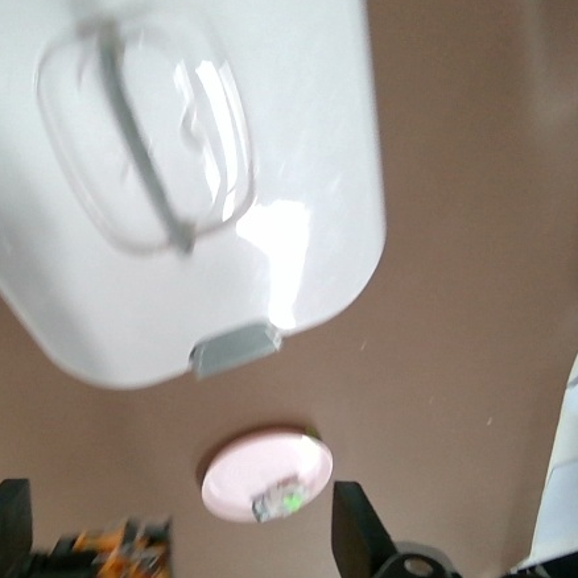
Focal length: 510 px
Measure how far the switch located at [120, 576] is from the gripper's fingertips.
~49 mm
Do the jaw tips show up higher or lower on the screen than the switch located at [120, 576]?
higher
